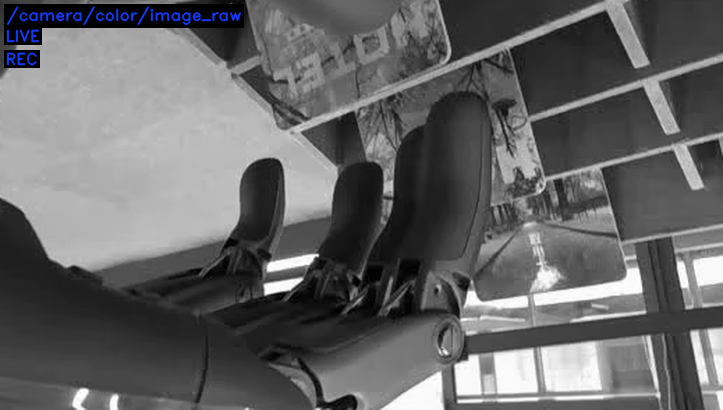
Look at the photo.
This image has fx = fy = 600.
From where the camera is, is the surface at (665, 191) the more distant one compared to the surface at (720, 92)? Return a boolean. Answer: true
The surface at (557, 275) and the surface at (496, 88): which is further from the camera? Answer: the surface at (557, 275)
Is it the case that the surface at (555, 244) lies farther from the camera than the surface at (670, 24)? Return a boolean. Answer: true
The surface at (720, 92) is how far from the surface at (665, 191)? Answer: about 1.6 in
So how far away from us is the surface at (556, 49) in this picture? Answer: about 6.6 in
